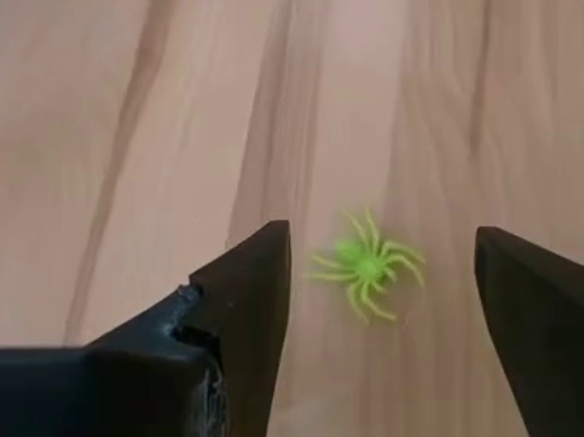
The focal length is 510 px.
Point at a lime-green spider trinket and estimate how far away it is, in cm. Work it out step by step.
Location: (366, 264)
Edges: (348, 294), (392, 241)
Apparent span = √((392 − 348)² + (294 − 241)²) = 69 px
Physical span ≈ 1.8 cm
Distance = focal length × physical span ÷ apparent span = 510 × 1.8 ÷ 69 = 13.3 cm
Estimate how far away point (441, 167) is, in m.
0.14
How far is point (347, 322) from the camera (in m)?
0.13
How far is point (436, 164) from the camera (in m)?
0.14
